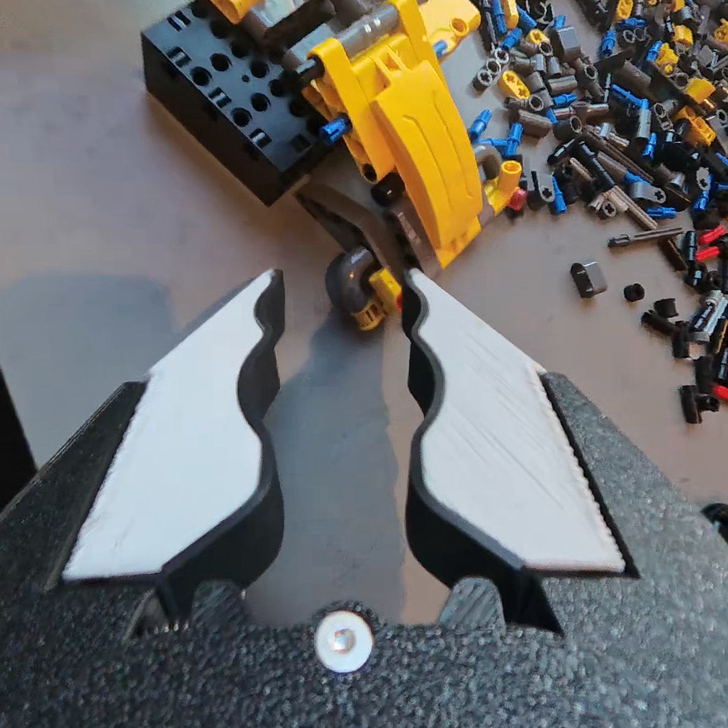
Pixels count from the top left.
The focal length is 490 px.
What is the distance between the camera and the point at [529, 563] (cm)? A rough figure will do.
7
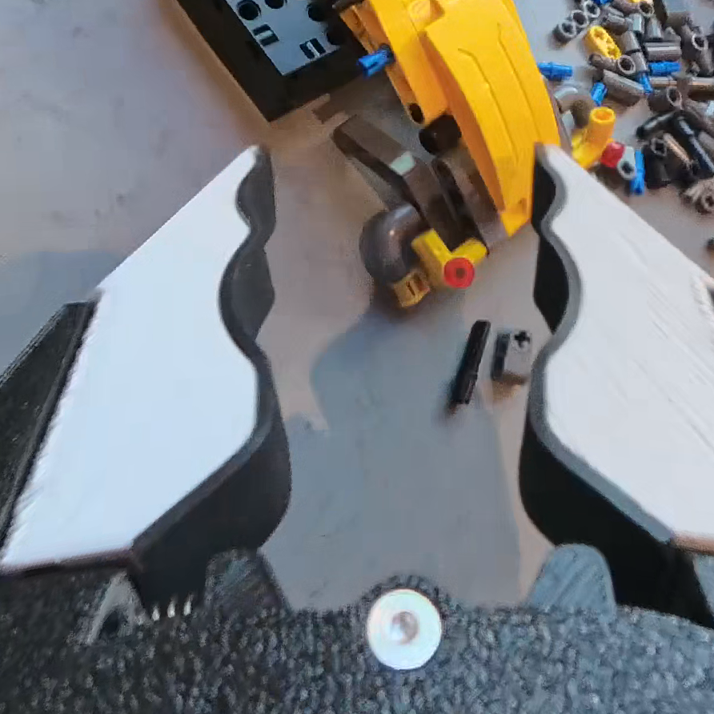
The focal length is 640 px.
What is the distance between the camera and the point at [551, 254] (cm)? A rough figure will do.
10
